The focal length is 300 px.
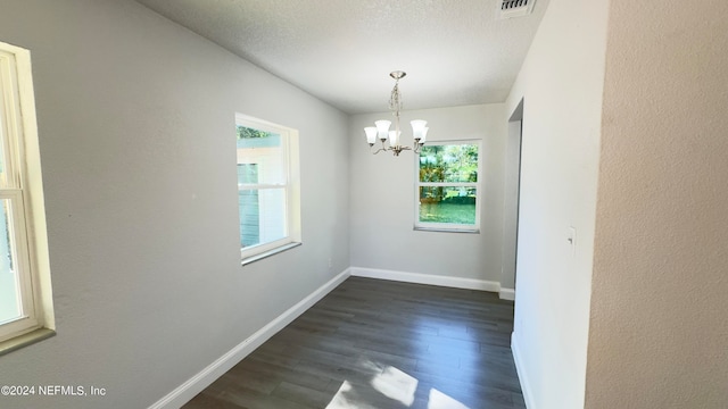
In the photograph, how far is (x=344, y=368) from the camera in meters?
2.36

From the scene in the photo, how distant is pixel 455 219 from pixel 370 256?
4.56 ft

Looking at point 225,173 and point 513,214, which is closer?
point 225,173

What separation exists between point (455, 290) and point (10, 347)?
396 cm

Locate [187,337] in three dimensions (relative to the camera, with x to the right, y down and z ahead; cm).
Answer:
(-120, 91, 201)

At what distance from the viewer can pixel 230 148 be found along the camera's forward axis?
2330mm

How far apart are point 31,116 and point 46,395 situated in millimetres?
1246

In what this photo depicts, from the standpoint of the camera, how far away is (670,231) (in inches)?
36.4

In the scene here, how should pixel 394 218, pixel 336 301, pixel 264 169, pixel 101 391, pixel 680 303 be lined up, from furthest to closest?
pixel 394 218, pixel 336 301, pixel 264 169, pixel 101 391, pixel 680 303

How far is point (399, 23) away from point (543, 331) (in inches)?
80.1

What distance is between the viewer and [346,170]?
4.43 metres

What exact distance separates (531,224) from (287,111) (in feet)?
7.98

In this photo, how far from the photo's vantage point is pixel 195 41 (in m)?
2.00

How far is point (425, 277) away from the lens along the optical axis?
4293mm

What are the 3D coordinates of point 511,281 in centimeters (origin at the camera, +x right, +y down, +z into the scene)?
(187, 98, 375)

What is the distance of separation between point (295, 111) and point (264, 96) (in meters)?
0.50

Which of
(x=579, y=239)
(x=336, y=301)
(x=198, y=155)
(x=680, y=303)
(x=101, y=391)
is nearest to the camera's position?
(x=680, y=303)

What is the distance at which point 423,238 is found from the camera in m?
4.28

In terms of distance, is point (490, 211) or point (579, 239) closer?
point (579, 239)

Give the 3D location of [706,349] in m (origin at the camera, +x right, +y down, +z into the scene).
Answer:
(1.08, 0.46, 0.93)

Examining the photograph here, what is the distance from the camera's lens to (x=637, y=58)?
913 mm

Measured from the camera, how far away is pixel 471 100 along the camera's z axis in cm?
368

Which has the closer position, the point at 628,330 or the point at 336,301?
the point at 628,330
